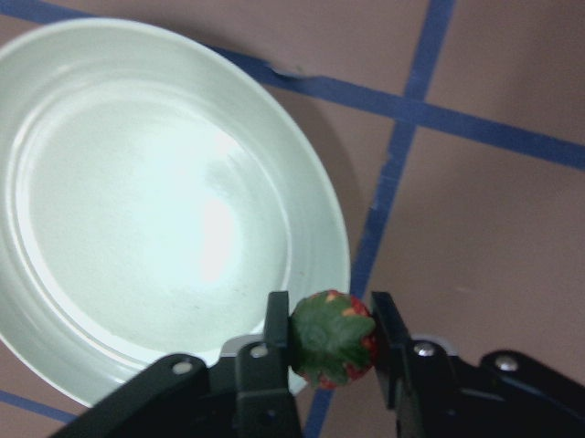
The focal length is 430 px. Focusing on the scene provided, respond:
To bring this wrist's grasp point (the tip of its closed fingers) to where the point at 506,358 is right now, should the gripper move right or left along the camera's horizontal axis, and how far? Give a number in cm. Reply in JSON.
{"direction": "right", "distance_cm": 4.1}

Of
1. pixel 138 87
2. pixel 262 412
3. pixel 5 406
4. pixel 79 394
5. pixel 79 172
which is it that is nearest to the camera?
pixel 262 412

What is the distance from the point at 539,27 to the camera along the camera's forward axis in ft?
0.540

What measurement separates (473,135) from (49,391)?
0.287 metres

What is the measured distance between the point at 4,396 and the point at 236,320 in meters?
0.182

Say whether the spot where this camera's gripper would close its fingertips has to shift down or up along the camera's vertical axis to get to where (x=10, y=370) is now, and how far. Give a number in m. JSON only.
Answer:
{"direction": "down", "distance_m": 0.059}

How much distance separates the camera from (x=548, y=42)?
0.544ft

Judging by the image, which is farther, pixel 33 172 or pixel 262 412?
pixel 33 172

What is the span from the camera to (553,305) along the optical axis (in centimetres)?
20.0

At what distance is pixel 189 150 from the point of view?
0.641 feet

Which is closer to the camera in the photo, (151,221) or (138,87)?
(138,87)

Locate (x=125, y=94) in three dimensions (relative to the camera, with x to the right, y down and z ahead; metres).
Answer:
(-0.078, -0.055, 0.190)

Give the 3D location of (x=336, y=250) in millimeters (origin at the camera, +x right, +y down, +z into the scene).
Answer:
(17, 15, 193)

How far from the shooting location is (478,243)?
196 millimetres

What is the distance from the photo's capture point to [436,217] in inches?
7.67

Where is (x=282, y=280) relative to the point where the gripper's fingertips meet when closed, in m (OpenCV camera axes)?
(-0.020, -0.008, 0.044)

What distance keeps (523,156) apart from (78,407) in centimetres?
28.9

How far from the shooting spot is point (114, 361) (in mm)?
236

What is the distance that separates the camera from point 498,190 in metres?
0.187

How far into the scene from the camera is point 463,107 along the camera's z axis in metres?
0.178

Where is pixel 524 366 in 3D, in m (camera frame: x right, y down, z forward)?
(0.056, 0.037, 0.106)

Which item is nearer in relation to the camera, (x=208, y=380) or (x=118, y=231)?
(x=208, y=380)

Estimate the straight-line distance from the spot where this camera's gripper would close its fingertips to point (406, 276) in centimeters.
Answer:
6.3

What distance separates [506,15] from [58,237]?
0.232 meters

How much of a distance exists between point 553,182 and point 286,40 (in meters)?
0.129

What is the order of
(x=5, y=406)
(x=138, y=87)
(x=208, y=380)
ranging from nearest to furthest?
(x=208, y=380)
(x=138, y=87)
(x=5, y=406)

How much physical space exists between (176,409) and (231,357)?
2.3 cm
